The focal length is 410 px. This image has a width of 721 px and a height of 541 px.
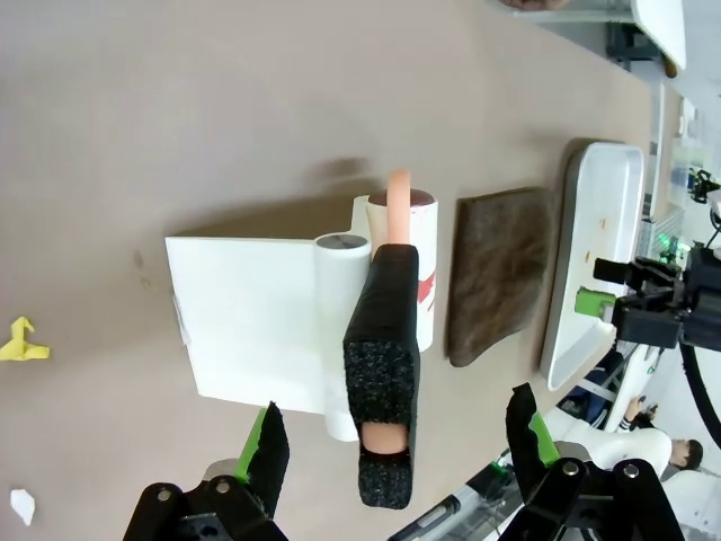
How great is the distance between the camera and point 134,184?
0.600 feet

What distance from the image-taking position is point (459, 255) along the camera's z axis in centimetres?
34.8

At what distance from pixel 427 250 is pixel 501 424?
40.3 cm

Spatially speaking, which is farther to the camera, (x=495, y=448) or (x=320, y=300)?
(x=495, y=448)

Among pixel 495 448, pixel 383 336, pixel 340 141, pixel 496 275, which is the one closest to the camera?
pixel 383 336

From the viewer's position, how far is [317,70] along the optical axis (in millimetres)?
224

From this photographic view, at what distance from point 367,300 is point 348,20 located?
7.53 inches

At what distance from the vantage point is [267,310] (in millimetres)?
201

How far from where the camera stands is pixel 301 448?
308mm

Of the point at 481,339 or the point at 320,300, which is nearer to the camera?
the point at 320,300

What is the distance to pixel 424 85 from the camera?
27.6 centimetres

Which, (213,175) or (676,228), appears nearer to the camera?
(213,175)

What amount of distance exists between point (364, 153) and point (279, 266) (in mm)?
112

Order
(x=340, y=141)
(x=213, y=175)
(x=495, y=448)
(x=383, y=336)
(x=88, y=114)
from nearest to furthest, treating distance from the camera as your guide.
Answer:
(x=383, y=336), (x=88, y=114), (x=213, y=175), (x=340, y=141), (x=495, y=448)

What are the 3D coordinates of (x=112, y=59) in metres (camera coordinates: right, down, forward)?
(-0.122, -0.107, 0.154)

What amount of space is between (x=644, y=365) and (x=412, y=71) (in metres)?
2.32

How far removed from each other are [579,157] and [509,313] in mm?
206

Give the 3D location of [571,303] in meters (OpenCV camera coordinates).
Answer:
(0.314, 0.041, 0.556)

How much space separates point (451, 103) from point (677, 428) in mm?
3947

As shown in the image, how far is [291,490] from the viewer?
1.037ft

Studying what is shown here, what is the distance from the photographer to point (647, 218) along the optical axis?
1.43 meters

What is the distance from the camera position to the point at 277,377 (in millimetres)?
215

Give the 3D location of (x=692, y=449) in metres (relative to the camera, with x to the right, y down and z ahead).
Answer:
(1.994, 1.040, 1.713)
